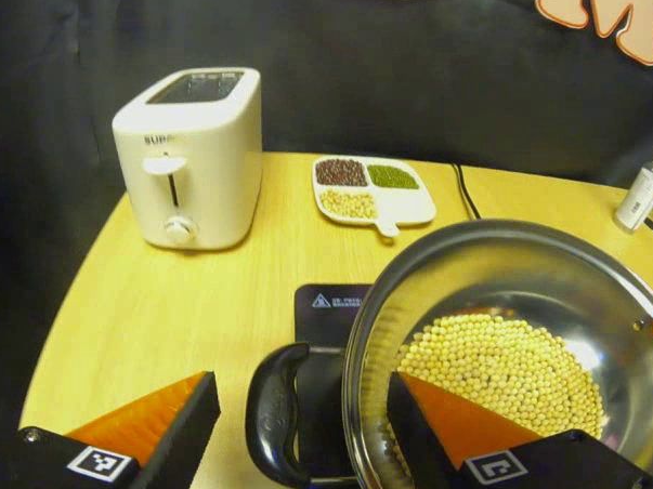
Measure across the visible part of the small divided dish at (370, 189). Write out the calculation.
Actual size ~ 15.5 cm
Edges: (314, 192), (432, 200)
Size in the image = sqrt((432 - 314)**2 + (200 - 192)**2) = 118 px
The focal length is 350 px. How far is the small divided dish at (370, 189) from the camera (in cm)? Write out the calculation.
Depth = focal length * actual size / size in the image = 350 * 15.5 / 118 = 46.0 cm
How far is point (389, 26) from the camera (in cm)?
36.3
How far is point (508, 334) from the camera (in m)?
0.205
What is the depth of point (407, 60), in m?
0.400
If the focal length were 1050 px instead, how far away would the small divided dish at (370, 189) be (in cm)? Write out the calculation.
Depth = focal length * actual size / size in the image = 1050 * 15.5 / 118 = 137.9 cm
